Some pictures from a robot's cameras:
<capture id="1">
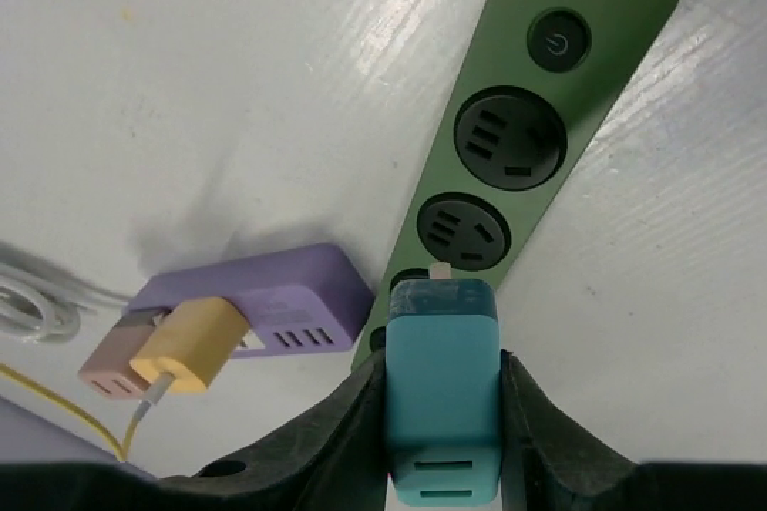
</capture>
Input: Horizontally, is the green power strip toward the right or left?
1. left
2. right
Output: 2. right
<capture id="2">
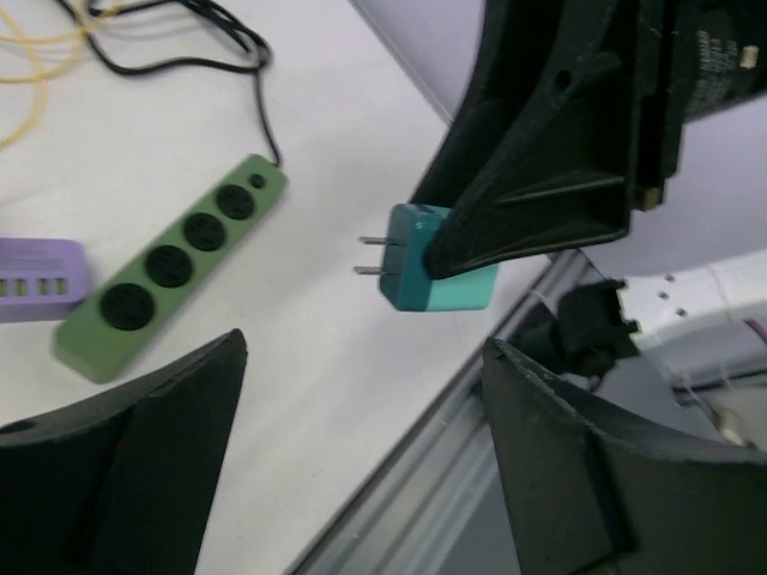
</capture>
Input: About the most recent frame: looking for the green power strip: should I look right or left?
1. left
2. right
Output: 1. left
